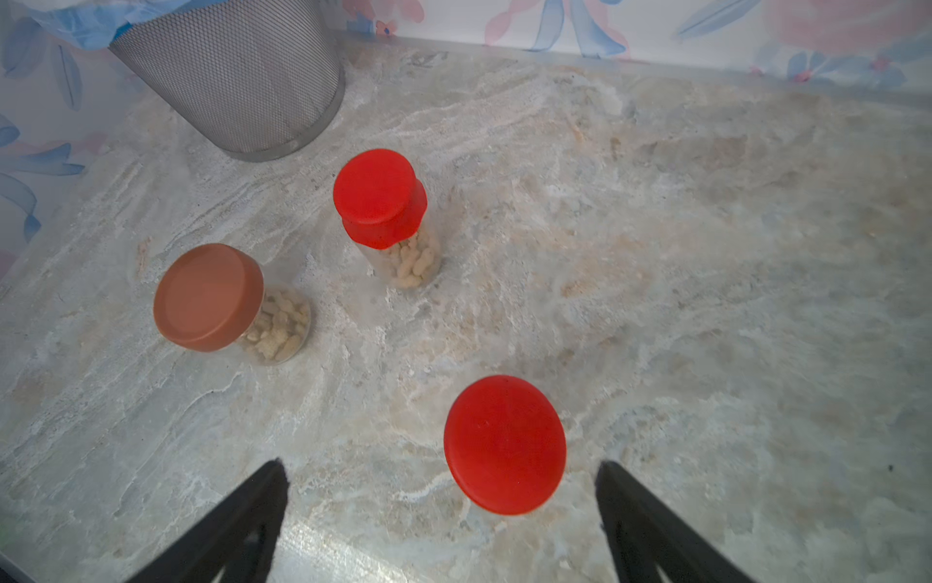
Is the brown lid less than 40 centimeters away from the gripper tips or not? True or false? True
